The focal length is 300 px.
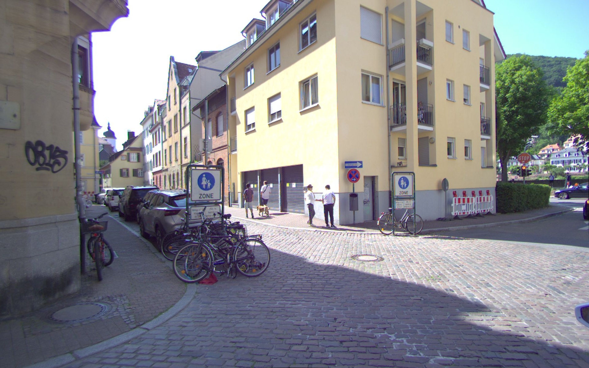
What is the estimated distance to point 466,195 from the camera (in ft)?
50.3

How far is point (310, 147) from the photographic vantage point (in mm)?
13973

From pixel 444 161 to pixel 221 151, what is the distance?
15.8 metres

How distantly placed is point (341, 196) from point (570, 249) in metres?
7.28

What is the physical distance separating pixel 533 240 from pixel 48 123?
37.6 ft

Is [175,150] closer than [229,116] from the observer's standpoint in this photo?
No

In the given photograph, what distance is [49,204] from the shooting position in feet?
13.8

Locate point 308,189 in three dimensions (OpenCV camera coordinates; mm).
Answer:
(472, 144, 12166)

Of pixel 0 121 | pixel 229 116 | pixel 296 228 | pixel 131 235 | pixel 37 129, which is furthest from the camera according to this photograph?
pixel 229 116

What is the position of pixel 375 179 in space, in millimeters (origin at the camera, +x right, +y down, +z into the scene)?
(3663, -287, 13992)

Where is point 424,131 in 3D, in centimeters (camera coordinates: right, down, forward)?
(619, -257, 1469)

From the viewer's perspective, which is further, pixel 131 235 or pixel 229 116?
pixel 229 116

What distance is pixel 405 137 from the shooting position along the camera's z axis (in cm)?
1353

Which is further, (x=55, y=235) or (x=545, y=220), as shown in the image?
(x=545, y=220)

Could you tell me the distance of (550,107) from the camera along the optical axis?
35033 mm

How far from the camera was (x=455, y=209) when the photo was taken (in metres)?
14.7

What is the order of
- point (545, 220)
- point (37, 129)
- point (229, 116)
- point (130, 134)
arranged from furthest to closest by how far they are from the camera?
1. point (130, 134)
2. point (229, 116)
3. point (545, 220)
4. point (37, 129)

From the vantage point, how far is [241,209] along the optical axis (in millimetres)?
18516

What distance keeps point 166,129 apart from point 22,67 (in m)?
39.7

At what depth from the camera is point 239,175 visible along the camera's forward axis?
2096cm

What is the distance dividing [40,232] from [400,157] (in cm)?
1402

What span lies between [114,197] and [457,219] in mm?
21296

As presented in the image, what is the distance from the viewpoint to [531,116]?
39766 mm
